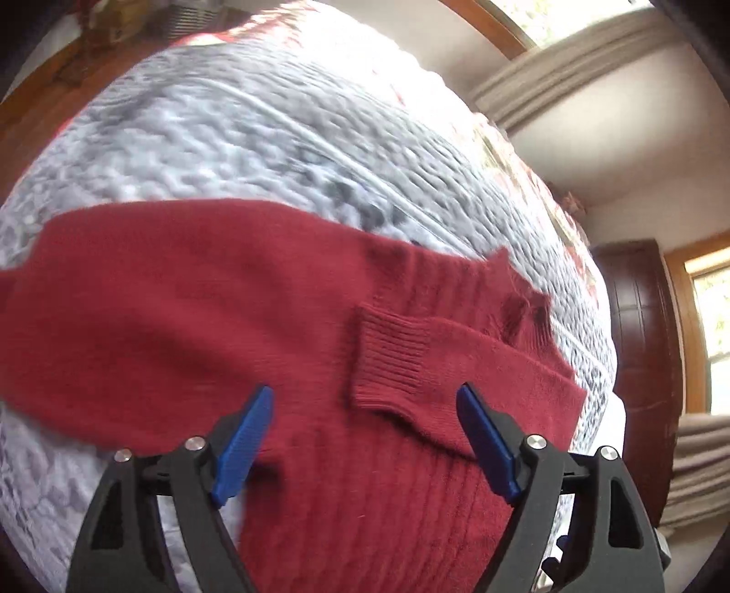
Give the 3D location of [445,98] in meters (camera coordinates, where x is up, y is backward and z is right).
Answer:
(0.794, -0.797, 0.299)

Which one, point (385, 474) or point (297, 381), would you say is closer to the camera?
point (297, 381)

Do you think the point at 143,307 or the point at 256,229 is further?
the point at 256,229

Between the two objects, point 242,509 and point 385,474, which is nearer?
point 242,509

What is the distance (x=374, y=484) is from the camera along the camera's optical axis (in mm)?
179

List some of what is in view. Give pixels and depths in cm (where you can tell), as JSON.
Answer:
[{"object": "dark wooden door", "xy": [639, 342]}, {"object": "cuff", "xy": [393, 361], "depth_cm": 21.2}]

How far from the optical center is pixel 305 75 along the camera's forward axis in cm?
21.6

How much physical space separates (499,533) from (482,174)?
475mm

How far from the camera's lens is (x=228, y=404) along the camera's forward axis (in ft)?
0.433

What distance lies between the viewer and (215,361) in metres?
0.135

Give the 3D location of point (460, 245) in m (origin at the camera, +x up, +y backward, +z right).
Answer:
(0.070, -0.283, 0.102)

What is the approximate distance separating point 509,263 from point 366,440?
26.8 cm

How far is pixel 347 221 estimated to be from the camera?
0.734 feet

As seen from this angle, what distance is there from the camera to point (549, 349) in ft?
1.078

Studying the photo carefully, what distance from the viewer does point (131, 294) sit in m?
0.117

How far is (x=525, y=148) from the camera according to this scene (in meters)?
1.339

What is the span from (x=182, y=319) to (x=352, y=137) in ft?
0.713

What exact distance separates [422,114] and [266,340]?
2.850 ft
